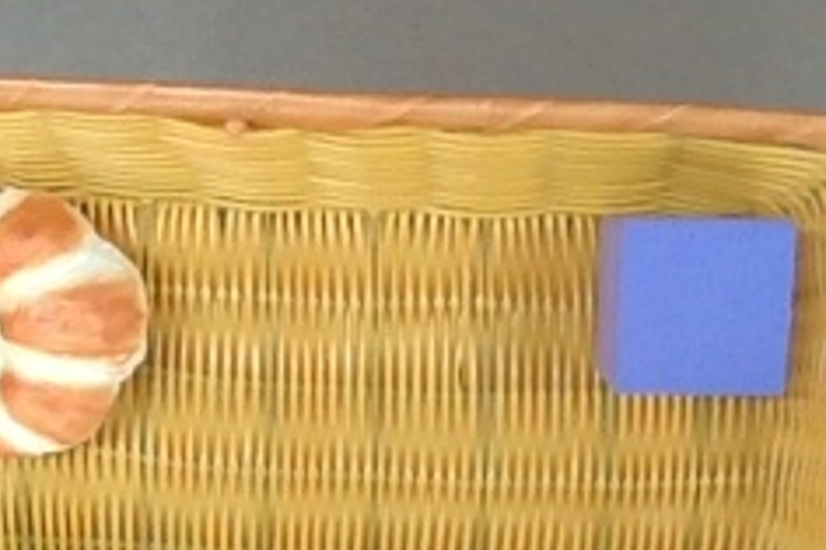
(1) After img = np.fliplr(img), which side of the croissant is the cube at (x=694, y=292) on, left or right?
A. right
B. left
Solution: B
(2) Which way must the camera pan, right or left, for the croissant to leave the frame without ever passing the middle?
A. left
B. right
Solution: B
(3) Claim one says the cube at (x=694, y=292) is the smaller object; claim two says the basket at (x=365, y=439) is the smaller object. Which is right, claim one or claim two?
A. claim two
B. claim one
Solution: B
(4) For a close-range photo scan at the same distance, which of the cube at (x=694, y=292) or the basket at (x=365, y=439) would take fewer shots to cover completely?
A. the basket
B. the cube
Solution: B
